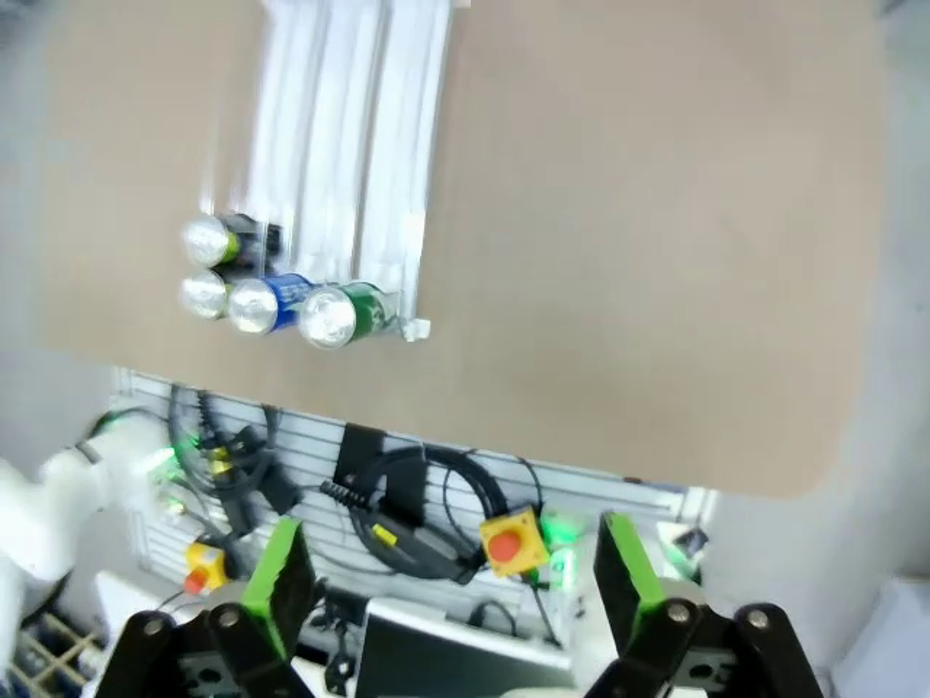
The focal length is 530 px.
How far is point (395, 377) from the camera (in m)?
0.571
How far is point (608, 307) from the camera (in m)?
0.507
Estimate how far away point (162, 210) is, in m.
0.594
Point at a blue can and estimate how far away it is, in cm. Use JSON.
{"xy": [263, 306], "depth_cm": 42.8}
